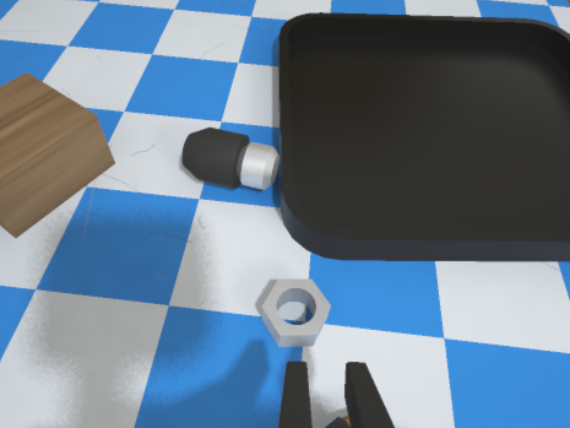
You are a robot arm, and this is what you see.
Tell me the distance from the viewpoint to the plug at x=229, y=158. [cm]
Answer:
About 16 cm.
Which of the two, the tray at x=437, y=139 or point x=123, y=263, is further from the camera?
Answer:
The tray at x=437, y=139.
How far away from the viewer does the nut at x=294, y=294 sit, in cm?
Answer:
About 15 cm.
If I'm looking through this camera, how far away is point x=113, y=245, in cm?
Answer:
About 16 cm.
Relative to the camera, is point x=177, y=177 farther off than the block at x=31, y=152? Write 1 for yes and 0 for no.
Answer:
1
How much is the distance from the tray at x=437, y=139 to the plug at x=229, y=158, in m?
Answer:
About 0.10 m.
